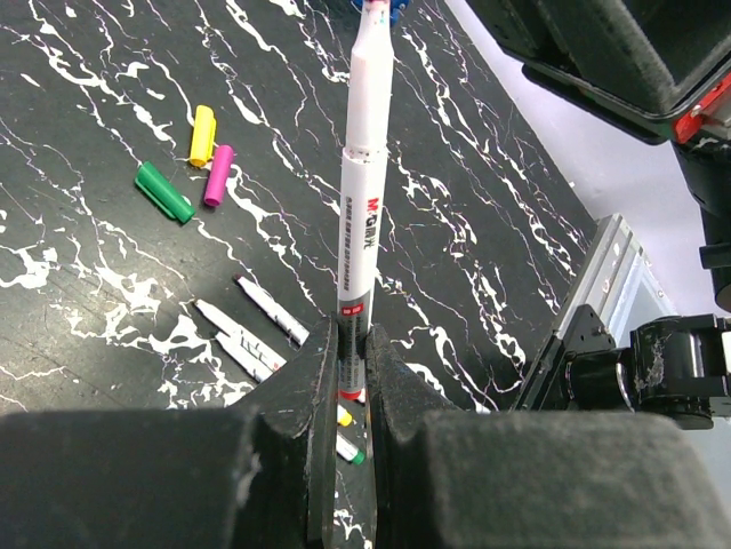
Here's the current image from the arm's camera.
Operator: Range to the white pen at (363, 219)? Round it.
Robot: 0.10 metres
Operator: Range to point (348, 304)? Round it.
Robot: 0.13 metres
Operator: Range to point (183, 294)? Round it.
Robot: 0.27 metres
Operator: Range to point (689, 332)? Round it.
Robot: 0.36 metres
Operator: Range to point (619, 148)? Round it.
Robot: 0.57 metres
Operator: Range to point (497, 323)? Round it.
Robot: 0.43 metres
